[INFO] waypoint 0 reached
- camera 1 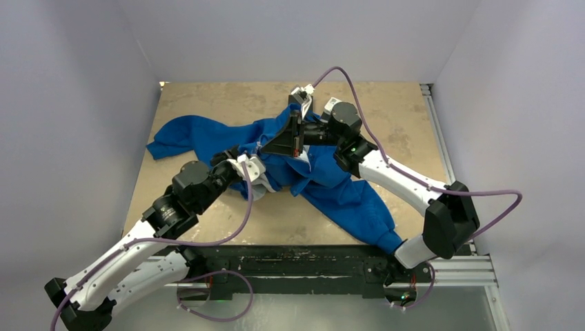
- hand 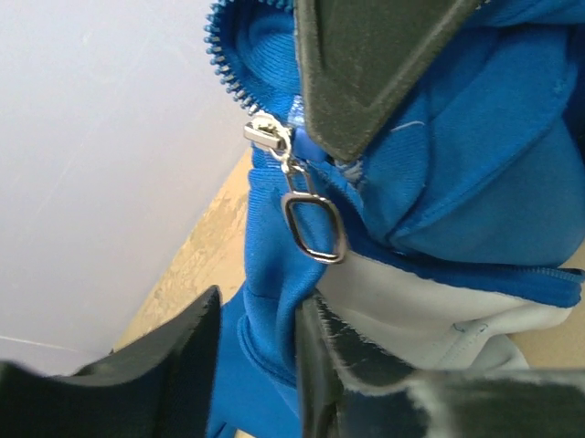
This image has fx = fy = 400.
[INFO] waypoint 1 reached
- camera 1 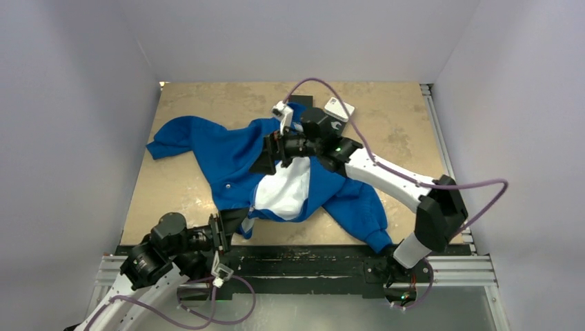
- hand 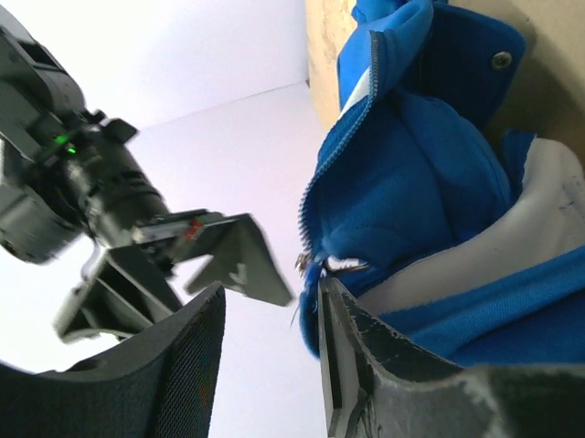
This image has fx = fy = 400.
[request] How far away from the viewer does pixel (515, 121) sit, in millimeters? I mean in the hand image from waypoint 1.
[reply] 302mm
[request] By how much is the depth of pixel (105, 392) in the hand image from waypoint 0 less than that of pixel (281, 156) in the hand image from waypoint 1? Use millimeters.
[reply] 942mm
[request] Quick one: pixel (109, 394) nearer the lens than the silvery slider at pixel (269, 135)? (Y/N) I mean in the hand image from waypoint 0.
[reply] Y
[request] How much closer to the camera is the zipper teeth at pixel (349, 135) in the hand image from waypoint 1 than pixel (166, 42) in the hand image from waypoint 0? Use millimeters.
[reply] 415mm
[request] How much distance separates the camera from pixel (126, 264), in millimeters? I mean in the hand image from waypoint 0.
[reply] 705mm
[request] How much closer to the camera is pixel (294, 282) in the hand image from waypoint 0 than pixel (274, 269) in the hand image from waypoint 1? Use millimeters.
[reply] 174mm
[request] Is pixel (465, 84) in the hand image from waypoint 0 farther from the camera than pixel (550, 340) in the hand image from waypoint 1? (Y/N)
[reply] N
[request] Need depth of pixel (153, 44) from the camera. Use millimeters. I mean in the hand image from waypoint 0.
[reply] 584mm
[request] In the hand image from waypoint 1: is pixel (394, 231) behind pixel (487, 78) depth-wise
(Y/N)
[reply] N
